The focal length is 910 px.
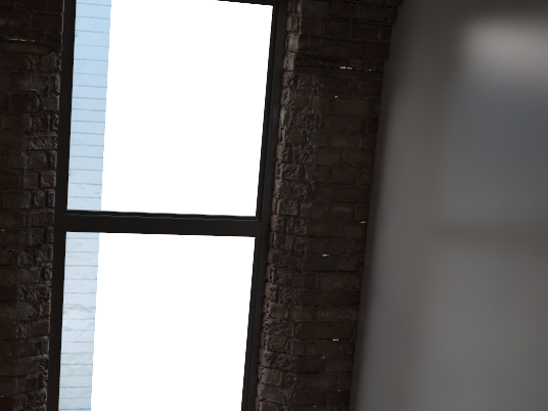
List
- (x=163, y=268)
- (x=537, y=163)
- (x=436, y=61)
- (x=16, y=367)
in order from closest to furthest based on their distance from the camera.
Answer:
(x=537, y=163) < (x=436, y=61) < (x=16, y=367) < (x=163, y=268)

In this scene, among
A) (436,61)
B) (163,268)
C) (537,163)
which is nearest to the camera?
(537,163)

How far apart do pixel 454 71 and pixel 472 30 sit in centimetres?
18

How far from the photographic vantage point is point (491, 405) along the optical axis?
287 centimetres

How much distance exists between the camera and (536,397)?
2617mm

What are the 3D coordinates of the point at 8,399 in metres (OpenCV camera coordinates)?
(-1.09, 0.79, 3.71)

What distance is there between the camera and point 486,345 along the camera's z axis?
115 inches

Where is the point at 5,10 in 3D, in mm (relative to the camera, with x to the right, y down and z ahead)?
(-1005, -729, 3397)

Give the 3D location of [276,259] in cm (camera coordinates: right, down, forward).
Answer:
(1, 24, 396)

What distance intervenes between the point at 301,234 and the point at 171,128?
0.72 metres

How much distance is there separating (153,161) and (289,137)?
59 centimetres

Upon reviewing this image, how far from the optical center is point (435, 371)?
129 inches

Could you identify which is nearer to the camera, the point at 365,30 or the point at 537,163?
the point at 537,163

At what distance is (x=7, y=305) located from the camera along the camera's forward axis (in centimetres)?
364

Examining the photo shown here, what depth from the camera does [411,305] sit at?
349 centimetres

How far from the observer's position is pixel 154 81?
12.5 feet

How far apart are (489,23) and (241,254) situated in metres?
1.58

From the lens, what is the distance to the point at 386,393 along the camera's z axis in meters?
3.69

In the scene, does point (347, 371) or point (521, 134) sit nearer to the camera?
point (521, 134)

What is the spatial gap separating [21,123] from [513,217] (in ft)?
6.24

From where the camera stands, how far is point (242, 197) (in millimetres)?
4005

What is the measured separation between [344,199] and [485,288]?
1094mm

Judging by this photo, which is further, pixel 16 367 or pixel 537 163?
pixel 16 367
